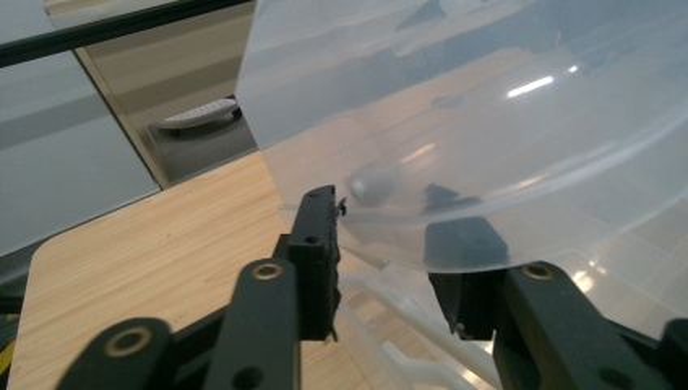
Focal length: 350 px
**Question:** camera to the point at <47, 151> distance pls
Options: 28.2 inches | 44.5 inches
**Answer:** 44.5 inches

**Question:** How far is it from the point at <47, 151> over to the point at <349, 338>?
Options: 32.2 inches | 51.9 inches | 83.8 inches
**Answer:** 51.9 inches

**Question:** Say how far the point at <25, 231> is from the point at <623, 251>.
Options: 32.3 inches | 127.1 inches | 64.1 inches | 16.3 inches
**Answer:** 64.1 inches

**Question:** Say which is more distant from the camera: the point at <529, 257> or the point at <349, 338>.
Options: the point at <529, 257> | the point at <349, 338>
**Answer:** the point at <349, 338>

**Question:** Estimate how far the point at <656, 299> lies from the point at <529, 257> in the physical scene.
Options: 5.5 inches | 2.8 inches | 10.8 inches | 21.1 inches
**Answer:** 10.8 inches

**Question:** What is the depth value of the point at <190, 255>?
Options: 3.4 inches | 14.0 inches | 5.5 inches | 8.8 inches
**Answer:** 14.0 inches

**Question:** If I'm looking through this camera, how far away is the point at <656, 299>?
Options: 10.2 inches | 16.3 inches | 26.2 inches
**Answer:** 10.2 inches

